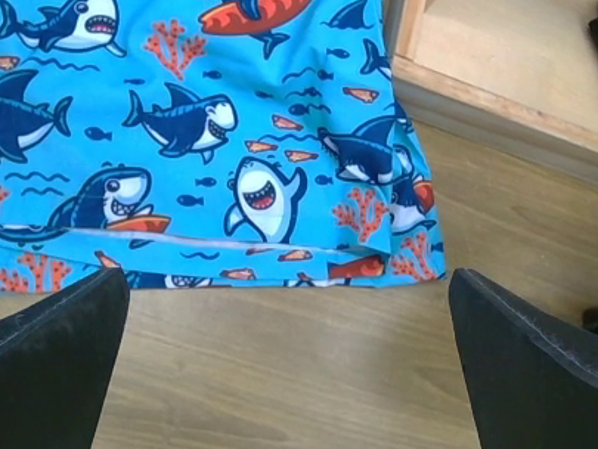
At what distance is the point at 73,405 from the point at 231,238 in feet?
0.93

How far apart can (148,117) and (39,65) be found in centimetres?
7.6

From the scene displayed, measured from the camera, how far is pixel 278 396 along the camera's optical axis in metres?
0.39

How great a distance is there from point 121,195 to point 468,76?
297 mm

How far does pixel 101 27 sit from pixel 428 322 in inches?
12.57

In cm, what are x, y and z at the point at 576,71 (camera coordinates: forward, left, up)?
(51.2, -25.2, 13.8)

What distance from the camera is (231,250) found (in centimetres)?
40.1

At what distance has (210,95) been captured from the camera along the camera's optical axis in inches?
16.48

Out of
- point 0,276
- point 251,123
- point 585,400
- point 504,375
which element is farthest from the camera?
point 251,123

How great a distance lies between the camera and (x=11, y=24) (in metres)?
0.38

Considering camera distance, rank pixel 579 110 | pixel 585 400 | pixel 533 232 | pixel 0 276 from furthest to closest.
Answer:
pixel 579 110 → pixel 533 232 → pixel 0 276 → pixel 585 400

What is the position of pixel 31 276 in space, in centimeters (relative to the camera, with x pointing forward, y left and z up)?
(36.7, 16.8, -3.3)

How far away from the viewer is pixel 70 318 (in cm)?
11.9

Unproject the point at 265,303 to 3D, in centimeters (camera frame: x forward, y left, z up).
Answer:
(40.5, 2.3, -5.5)

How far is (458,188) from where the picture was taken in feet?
1.51

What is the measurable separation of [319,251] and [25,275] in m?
0.19

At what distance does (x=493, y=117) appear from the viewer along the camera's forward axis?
0.43m

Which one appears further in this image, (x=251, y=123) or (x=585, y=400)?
(x=251, y=123)

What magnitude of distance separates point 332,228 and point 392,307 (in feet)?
0.24

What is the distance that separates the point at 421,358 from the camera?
1.395 feet

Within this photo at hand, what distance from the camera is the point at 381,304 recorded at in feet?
1.40

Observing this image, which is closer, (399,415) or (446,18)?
(399,415)

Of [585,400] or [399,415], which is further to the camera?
[399,415]
